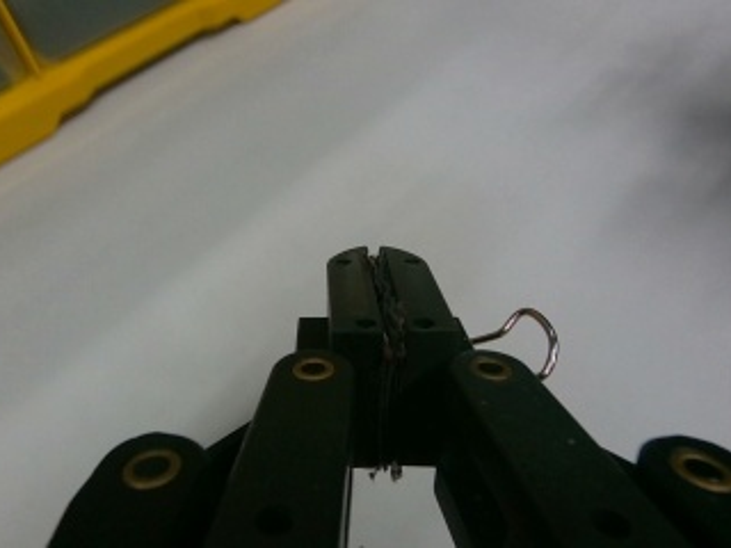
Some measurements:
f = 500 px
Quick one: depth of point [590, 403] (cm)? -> 20.4
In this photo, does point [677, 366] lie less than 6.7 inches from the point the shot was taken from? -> No.
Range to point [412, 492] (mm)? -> 179
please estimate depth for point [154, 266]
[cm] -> 21.7
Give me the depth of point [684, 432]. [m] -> 0.201
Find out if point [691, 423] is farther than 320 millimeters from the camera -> No.
